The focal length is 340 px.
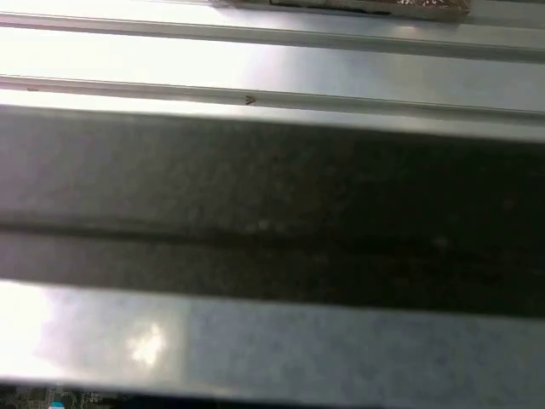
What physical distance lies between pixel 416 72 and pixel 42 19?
0.23 m

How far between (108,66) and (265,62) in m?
0.10

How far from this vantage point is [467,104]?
20.0cm

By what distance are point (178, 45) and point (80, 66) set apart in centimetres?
6.1

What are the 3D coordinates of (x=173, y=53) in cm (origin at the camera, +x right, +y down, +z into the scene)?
(-5.9, -9.5, 20.5)

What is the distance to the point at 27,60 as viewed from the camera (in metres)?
0.20

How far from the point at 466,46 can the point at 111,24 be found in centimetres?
21.8

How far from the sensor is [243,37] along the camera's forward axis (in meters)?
0.21

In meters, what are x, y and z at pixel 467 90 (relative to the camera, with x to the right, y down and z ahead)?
(0.118, -0.071, 0.201)

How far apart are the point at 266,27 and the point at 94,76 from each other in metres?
0.11

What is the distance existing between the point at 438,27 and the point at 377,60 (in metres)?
0.04

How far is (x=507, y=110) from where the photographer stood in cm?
19.9

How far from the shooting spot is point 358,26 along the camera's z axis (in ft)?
0.68

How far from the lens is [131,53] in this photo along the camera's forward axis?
0.20m

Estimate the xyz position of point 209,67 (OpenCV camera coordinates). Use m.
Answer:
(-0.037, -0.085, 0.204)

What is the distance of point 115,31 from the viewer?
0.21 meters

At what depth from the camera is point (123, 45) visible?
0.674 ft

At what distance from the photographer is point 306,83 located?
203 millimetres
